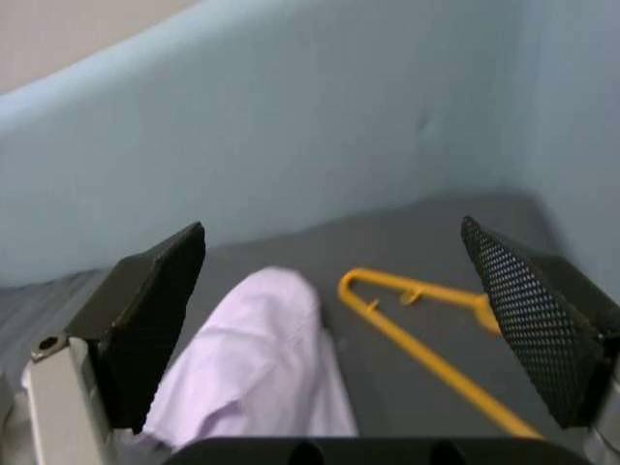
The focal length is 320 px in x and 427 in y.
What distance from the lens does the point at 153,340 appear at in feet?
0.288

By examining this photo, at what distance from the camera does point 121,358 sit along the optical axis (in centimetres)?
7.5

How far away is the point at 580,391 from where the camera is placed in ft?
0.242

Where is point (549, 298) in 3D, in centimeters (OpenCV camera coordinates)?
(6.3, 1.3, 8.1)

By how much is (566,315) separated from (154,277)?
4.26 inches

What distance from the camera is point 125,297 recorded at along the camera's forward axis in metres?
0.083

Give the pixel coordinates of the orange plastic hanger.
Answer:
(426, 356)

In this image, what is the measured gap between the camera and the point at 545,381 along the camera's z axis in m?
0.084

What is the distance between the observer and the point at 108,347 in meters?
0.071

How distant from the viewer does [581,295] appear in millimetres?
79

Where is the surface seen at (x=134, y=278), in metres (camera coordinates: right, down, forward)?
(-0.049, 0.009, 0.089)

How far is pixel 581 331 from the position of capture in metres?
0.072
